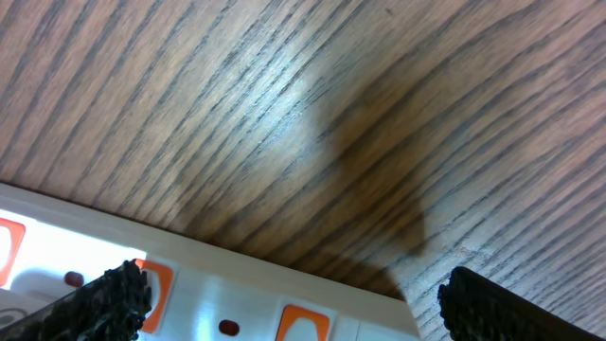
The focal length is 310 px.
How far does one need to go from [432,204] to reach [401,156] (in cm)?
2.0

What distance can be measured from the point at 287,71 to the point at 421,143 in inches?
1.98

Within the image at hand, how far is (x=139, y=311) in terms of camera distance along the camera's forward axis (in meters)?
0.090

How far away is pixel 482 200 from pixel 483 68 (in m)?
0.043

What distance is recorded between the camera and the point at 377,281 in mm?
114

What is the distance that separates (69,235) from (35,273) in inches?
0.62

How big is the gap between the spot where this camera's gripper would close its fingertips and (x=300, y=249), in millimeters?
21

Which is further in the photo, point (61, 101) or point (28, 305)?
point (61, 101)

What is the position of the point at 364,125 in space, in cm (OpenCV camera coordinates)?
(2.1, -1.5, 10.2)

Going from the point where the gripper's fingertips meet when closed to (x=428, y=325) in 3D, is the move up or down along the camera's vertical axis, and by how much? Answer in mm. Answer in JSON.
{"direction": "down", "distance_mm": 25}

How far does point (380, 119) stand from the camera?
101 millimetres

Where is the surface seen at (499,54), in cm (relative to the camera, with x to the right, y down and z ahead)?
(6.1, -3.5, 9.3)

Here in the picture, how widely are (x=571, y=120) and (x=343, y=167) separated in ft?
0.237

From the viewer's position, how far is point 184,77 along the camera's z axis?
10.5 centimetres

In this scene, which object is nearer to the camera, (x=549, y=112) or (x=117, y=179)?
(x=549, y=112)

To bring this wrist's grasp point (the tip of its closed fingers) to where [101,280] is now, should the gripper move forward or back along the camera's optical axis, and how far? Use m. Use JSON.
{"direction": "back", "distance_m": 0.017}

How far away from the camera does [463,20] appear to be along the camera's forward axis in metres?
0.092

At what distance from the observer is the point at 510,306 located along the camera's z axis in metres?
0.068

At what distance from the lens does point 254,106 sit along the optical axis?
0.105 meters

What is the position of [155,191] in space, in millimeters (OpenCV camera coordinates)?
(-55, 8, 116)

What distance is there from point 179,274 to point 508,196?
0.368ft

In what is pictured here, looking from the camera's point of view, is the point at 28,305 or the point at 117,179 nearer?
the point at 28,305

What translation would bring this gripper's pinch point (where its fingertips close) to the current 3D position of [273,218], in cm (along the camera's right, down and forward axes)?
(-1.0, -1.7, 1.8)

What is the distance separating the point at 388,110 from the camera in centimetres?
10.0

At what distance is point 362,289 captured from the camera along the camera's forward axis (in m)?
0.115
